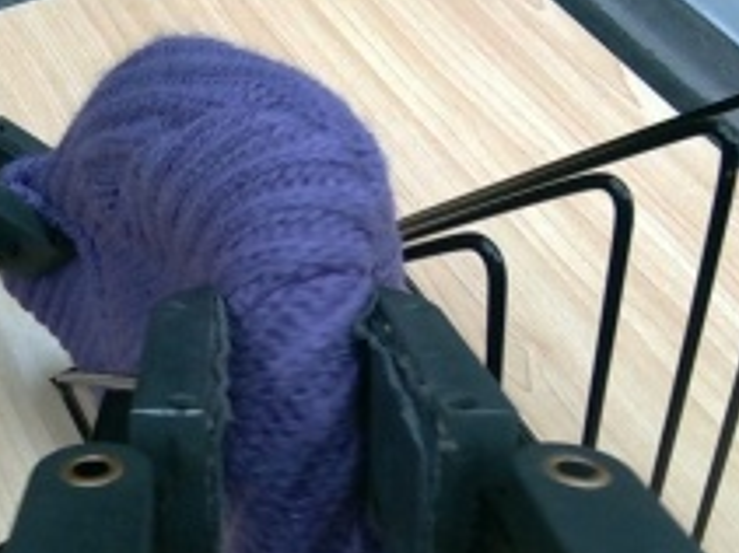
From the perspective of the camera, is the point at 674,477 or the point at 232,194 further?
the point at 674,477

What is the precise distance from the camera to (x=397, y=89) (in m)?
0.420

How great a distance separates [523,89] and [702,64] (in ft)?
3.717

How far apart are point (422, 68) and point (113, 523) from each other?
0.401 metres

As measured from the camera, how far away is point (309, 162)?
0.119m

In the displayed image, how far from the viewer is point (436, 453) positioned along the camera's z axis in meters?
0.074

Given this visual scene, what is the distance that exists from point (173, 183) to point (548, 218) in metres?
0.285

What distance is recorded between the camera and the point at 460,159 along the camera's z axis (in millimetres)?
402

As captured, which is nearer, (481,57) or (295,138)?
(295,138)

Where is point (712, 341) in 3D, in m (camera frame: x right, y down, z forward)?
(0.150, 0.029, 0.372)

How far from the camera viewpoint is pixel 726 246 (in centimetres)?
40.7

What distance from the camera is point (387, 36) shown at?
1.450 feet

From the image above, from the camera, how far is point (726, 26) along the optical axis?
1390 millimetres

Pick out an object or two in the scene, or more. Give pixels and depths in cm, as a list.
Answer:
- hat (239, 180): 11.9 cm

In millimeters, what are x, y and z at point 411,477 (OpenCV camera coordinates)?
(4, 20, 78)

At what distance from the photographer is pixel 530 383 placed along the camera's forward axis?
1.110ft

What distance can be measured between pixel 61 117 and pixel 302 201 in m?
0.295
